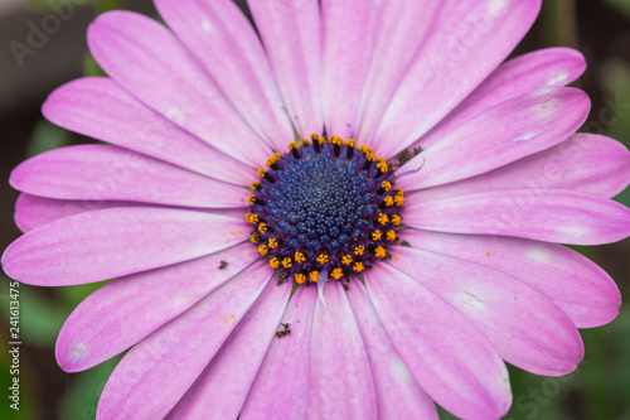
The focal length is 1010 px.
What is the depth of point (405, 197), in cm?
10.2
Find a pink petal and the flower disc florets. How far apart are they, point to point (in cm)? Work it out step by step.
Pink petal: at (120, 179), depth ≈ 10.0 cm
Flower disc florets: at (324, 210), depth ≈ 10.3 cm
Offset in the image plane ≈ 2.1 cm
Depth offset = 10.3 - 10.0 = 0.3 cm
Distance = sqrt(offset in the image plane^2 + depth offset^2) = sqrt(2.1^2 + 0.3^2) = 2.1 cm
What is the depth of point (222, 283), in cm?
9.8
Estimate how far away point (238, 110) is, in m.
0.106
